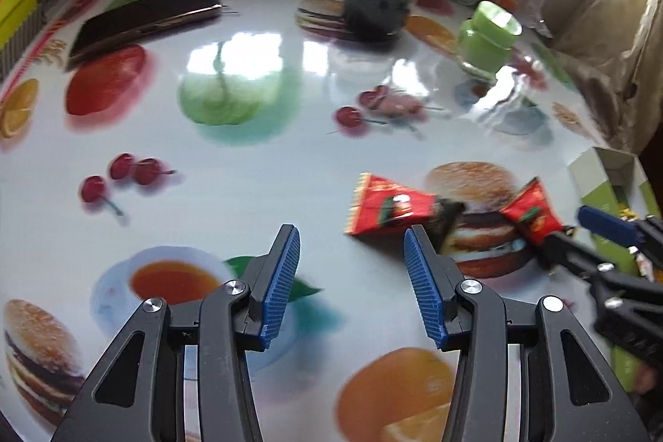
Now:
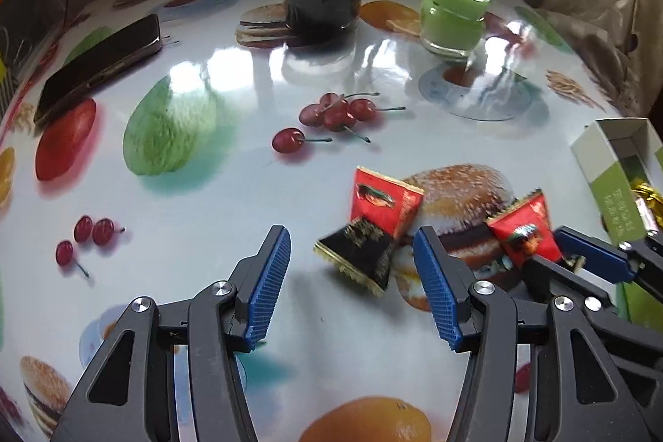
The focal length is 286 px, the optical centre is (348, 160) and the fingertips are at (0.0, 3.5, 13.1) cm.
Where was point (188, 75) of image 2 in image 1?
[248, 43]
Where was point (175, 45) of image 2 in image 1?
[234, 15]
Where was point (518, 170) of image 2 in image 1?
[526, 175]
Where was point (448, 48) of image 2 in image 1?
[477, 68]
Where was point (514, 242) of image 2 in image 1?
[524, 228]
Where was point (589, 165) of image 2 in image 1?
[582, 183]
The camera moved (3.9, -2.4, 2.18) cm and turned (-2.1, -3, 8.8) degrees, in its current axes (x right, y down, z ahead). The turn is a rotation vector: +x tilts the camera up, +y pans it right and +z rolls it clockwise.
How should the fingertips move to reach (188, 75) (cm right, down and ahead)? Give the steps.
Same point in image 1: (248, 43)
Lens distortion: too large to triangulate
Estimated depth ≈ 18.4 cm
Right of the camera ≈ -12.1 cm
Down from the camera ≈ -6.4 cm
From the fingertips = (right, down, depth) − fingertips = (-12.1, -6.4, 18.4) − (0.0, 3.5, 13.1) = (-12.1, -9.9, 5.3) cm
Between the fingers? no
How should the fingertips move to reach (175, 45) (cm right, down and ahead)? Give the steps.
Same point in image 1: (234, 15)
Lens distortion: too large to triangulate
Estimated depth ≈ 20.3 cm
Right of the camera ≈ -15.2 cm
Down from the camera ≈ -10.1 cm
From the fingertips = (right, down, depth) − fingertips = (-15.2, -10.1, 20.3) − (0.0, 3.5, 13.1) = (-15.2, -13.6, 7.2) cm
Between the fingers? no
